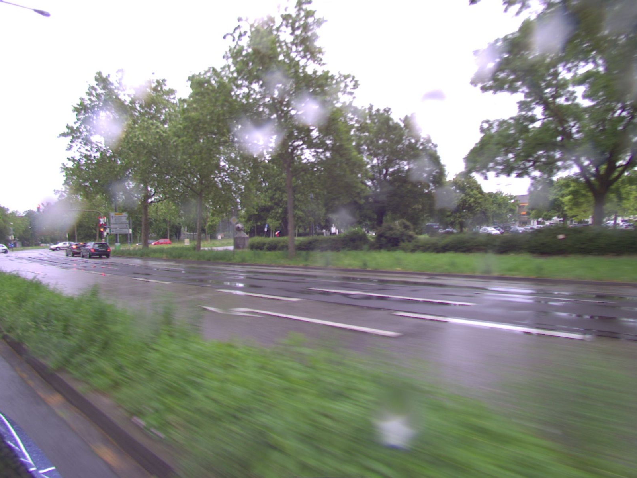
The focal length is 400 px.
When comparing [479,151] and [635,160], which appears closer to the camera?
[479,151]

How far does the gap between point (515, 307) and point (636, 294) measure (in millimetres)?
3934

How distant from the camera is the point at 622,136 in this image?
70.1 ft

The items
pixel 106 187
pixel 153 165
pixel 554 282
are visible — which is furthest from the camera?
pixel 106 187

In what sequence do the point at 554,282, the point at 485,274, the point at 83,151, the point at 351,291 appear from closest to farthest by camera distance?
the point at 351,291, the point at 554,282, the point at 485,274, the point at 83,151

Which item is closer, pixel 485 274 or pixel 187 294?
pixel 187 294

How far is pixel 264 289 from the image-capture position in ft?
38.2

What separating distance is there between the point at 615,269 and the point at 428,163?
17.5 m

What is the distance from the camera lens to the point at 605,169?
24.9 m

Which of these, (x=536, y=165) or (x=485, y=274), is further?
(x=536, y=165)

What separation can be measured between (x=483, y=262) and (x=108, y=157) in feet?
126

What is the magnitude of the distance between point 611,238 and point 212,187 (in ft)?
85.3

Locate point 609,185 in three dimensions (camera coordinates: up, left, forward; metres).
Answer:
(3.24, -18.23, 24.34)

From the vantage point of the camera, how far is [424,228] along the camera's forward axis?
107 feet

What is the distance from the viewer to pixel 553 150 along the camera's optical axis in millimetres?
23790

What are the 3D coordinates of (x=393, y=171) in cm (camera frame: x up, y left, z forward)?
(488, -570, 2965)

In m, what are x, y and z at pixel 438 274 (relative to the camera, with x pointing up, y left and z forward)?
(-1.27, -4.46, 14.62)

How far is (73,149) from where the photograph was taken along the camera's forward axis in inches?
1492

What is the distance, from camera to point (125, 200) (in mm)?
38472

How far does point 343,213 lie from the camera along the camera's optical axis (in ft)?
101

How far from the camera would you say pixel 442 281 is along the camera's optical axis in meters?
12.9

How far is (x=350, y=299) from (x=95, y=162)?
120 feet

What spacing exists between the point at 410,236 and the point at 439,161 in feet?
18.9
